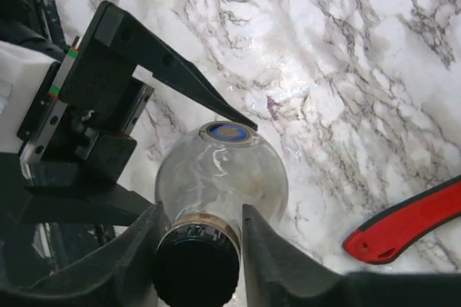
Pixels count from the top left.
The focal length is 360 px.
Input: If the black cap @ (196,257) and the red utility knife @ (381,239) were towed in a line straight toward the camera, would the red utility knife @ (381,239) be in front?
Output: no
Input: In 'from the camera, the red utility knife @ (381,239) is on the ___ of the black cap @ (196,257)', which option is correct, left or right?
Output: right
Input: Exchanging the black cap @ (196,257) with the red utility knife @ (381,239), does the red utility knife @ (381,239) travel toward the image's right or left side?
Output: left
Input: Judging sizes from this photo as if everything were the same distance away, would you overestimate or underestimate the size of the black cap @ (196,257) relative to the red utility knife @ (381,239)?
Output: overestimate
